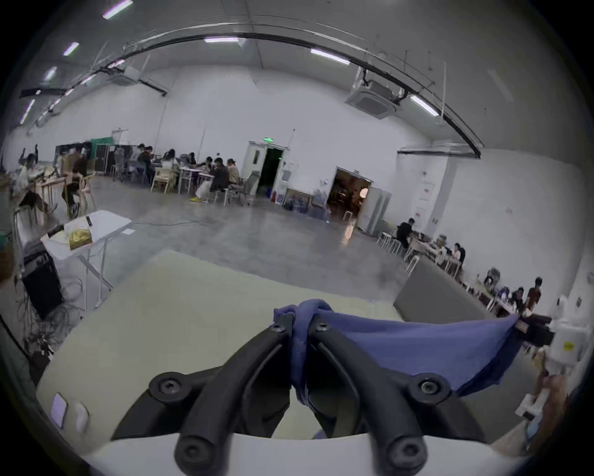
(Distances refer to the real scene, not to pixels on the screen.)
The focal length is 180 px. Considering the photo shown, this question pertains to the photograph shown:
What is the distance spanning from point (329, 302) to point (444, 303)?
2.704ft

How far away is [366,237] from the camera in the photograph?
6069 mm

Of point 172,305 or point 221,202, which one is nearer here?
point 172,305

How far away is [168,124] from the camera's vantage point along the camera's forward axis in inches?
202.85

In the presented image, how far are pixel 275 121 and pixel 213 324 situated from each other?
6.950m

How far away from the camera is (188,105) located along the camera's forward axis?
16.424 ft

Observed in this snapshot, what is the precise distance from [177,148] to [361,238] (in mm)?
8118

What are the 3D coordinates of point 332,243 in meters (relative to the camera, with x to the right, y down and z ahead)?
(0.868, 0.121, 4.307)

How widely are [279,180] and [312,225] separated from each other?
92.38 inches

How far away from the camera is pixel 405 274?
12.568 ft

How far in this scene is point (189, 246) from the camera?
2138 millimetres

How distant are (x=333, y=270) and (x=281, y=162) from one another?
4.939 m

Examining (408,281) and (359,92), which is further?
(359,92)

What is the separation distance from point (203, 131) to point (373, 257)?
7.515 meters

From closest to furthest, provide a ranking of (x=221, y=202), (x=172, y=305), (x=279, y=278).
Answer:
(x=172, y=305), (x=279, y=278), (x=221, y=202)

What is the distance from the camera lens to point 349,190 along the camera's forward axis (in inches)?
292.66

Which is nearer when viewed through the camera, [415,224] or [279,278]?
[279,278]

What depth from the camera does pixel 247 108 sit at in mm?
5408

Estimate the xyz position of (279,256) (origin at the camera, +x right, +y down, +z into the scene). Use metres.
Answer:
(-0.288, 0.289, 2.774)

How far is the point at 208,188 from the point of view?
3.921 metres

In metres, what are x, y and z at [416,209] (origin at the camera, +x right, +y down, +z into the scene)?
(5.425, -1.304, 6.813)

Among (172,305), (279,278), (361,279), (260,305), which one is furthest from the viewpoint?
(361,279)

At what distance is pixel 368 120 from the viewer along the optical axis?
228.05 inches
